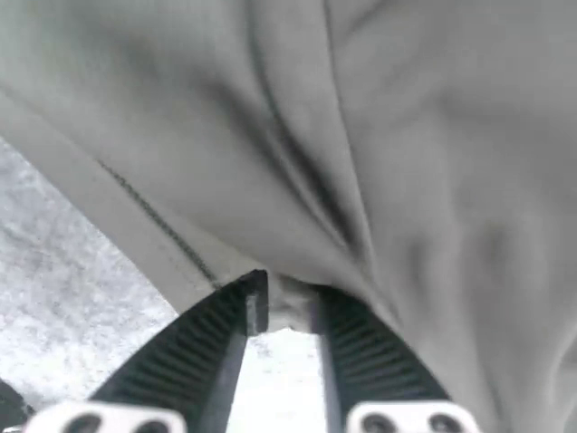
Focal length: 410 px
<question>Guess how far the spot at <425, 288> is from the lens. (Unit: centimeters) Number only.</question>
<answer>13.0</answer>
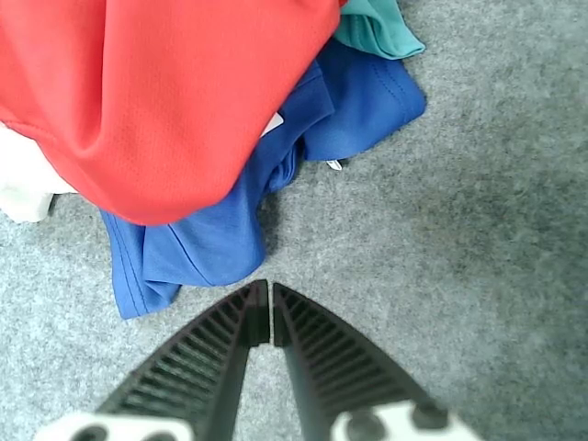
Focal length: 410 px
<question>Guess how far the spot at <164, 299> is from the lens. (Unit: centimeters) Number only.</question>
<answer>25.7</answer>
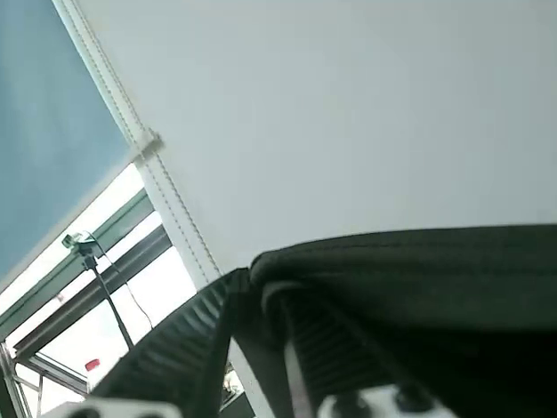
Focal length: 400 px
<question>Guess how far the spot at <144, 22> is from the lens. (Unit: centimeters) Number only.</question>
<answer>75.1</answer>
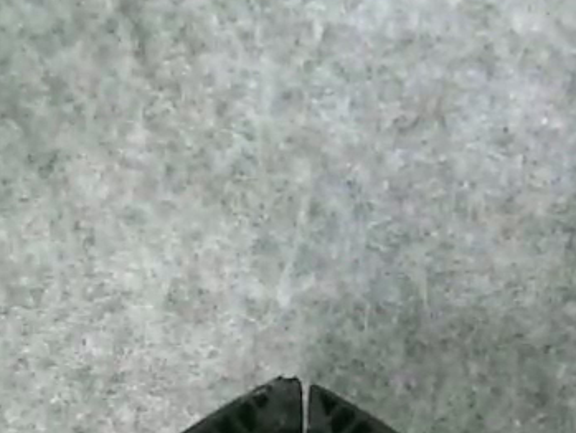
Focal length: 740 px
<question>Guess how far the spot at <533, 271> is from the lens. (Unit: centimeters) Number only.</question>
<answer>13.3</answer>
